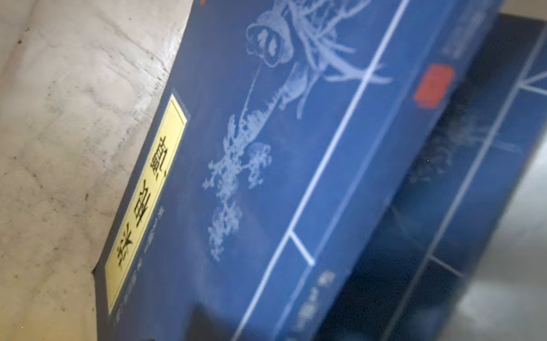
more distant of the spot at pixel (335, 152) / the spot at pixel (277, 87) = the spot at pixel (277, 87)
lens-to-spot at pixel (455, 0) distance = 6.6 cm
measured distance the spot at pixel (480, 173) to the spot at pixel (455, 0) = 9.6 cm
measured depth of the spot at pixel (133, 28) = 19.8 cm
